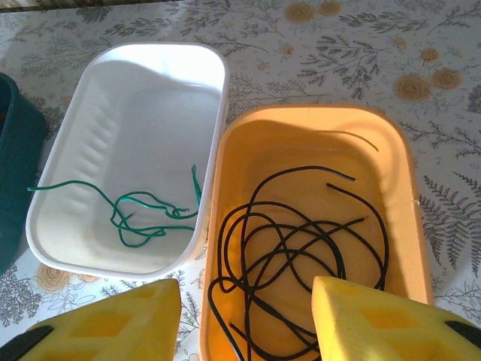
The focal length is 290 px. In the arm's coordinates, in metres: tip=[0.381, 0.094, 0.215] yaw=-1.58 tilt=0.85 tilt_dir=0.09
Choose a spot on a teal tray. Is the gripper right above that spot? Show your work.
Teal tray: pixel (22, 127)
Going straight down, the gripper lands at: (269, 301)
Error right in the image ≈ -0.262 m
Error up in the image ≈ 0.182 m
Image right, in the arm's axes = (cos(yaw), sin(yaw)) = (cos(-1.58), sin(-1.58)) = (-0.009, -1.000)
Image up, in the arm's axes = (-sin(yaw), cos(yaw)) = (1.000, -0.009)
Move = error right * image right + error up * image up = -0.262 * (-0.009, -1.000) + 0.182 * (1.000, -0.009) = (0.184, 0.260) m
New position = tip + move = (0.381, 0.094) + (0.184, 0.260) = (0.565, 0.354) m
Length of the move = sqrt(0.184^2 + 0.260^2) = 0.319 m
Lined up (within 0.02 m)? 0.319 >= 0.02, so no
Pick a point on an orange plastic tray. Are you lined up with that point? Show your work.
Orange plastic tray: pixel (349, 139)
Going straight down, the gripper lands at: (269, 301)
Error right in the image ≈ 0.091 m
Error up in the image ≈ 0.151 m
Image right, in the arm's axes = (cos(yaw), sin(yaw)) = (cos(-1.58), sin(-1.58)) = (-0.009, -1.000)
Image up, in the arm's axes = (-sin(yaw), cos(yaw)) = (1.000, -0.009)
Move = error right * image right + error up * image up = 0.091 * (-0.009, -1.000) + 0.151 * (1.000, -0.009) = (0.150, -0.092) m
New position = tip + move = (0.381, 0.094) + (0.150, -0.092) = (0.531, 0.002) m
Length of the move = sqrt(0.150^2 + (-0.092)^2) = 0.176 m
Lined up (within 0.02 m)? 0.176 >= 0.02, so no
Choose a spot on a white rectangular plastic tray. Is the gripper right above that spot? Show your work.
White rectangular plastic tray: pixel (144, 119)
Going straight down, the gripper lands at: (269, 301)
Error right in the image ≈ -0.141 m
Error up in the image ≈ 0.209 m
Image right, in the arm's axes = (cos(yaw), sin(yaw)) = (cos(-1.58), sin(-1.58)) = (-0.009, -1.000)
Image up, in the arm's axes = (-sin(yaw), cos(yaw)) = (1.000, -0.009)
Move = error right * image right + error up * image up = -0.141 * (-0.009, -1.000) + 0.209 * (1.000, -0.009) = (0.210, 0.139) m
New position = tip + move = (0.381, 0.094) + (0.210, 0.139) = (0.591, 0.233) m
Length of the move = sqrt(0.210^2 + 0.139^2) = 0.252 m
Lined up (within 0.02 m)? 0.252 >= 0.02, so no
